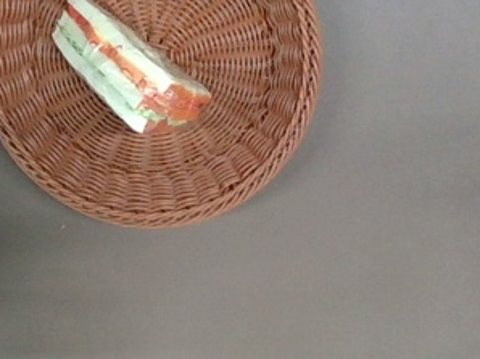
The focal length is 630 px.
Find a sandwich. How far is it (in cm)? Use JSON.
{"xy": [128, 65], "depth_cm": 48.3}
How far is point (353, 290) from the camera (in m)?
0.652
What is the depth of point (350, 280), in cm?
64.8
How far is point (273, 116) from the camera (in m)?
0.568
